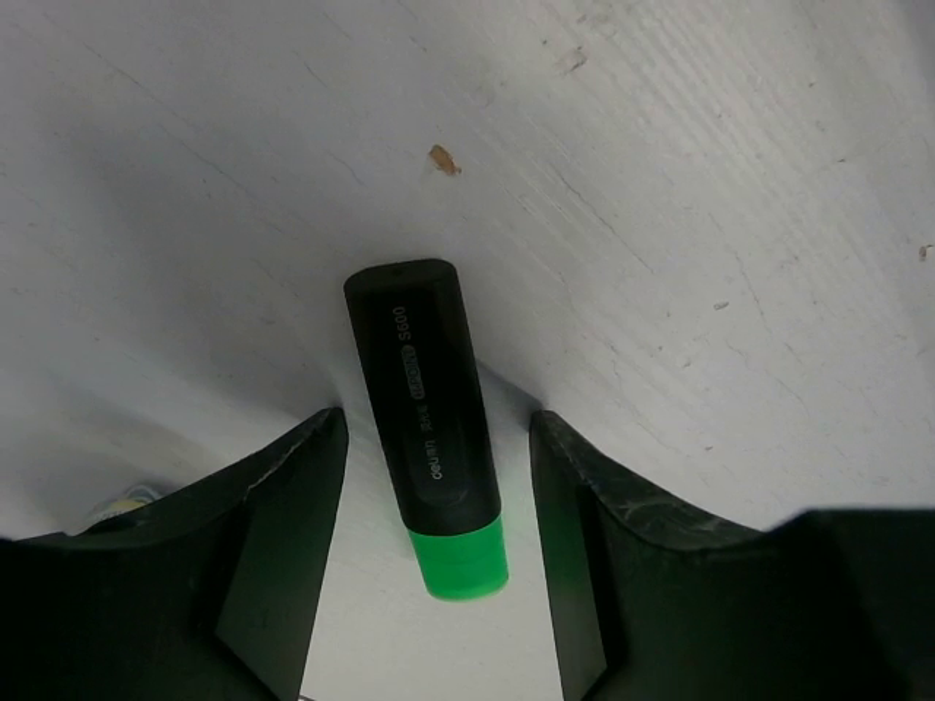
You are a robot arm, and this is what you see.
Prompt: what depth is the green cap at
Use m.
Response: 0.153 m

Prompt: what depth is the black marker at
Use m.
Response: 0.118 m

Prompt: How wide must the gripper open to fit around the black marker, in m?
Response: 0.025 m

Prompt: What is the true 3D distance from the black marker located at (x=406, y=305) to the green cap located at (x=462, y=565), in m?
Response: 0.076 m

